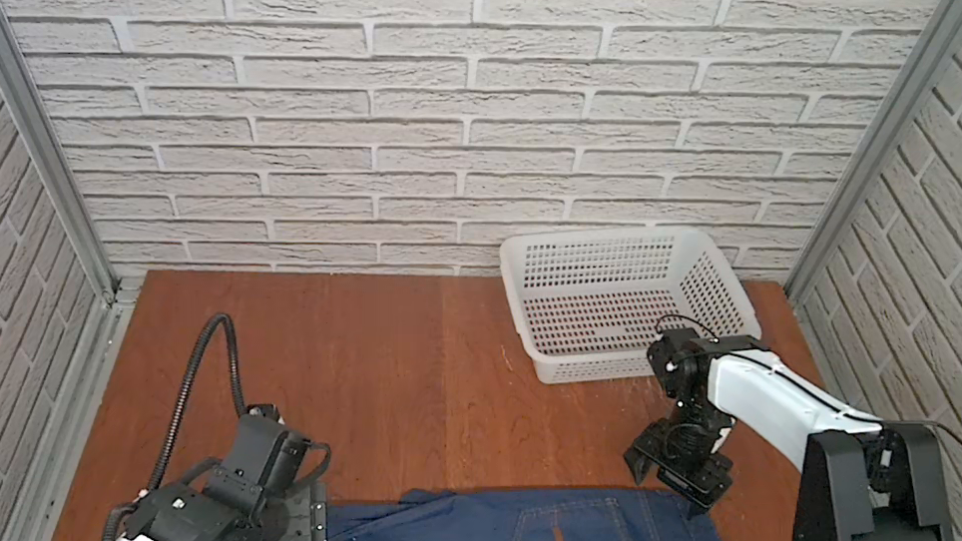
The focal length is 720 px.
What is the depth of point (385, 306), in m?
1.225
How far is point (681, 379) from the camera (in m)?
0.766
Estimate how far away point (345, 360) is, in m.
1.147
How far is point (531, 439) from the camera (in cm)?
105.6
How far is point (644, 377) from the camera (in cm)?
113.0
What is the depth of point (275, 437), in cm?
60.5
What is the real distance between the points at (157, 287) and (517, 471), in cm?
68.6
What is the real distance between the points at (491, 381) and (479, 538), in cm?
29.6
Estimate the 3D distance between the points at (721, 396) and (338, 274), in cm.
72.5
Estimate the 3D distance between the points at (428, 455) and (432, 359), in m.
0.191
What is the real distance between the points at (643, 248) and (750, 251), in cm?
20.0
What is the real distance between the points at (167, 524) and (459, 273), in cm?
82.6
